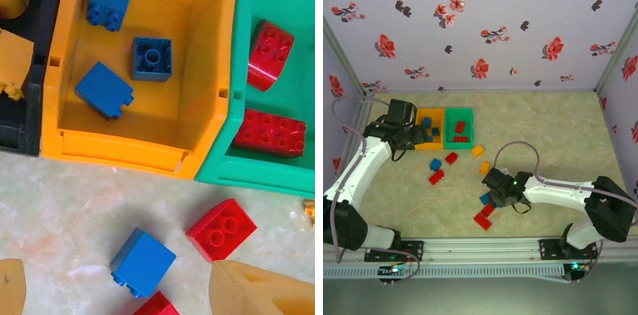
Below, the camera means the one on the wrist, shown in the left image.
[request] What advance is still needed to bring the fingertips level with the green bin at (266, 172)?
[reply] 0.151 m
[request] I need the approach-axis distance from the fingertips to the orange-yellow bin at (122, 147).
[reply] 0.146 m
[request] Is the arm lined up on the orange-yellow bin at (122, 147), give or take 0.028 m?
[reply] No
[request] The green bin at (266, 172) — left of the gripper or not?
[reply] No
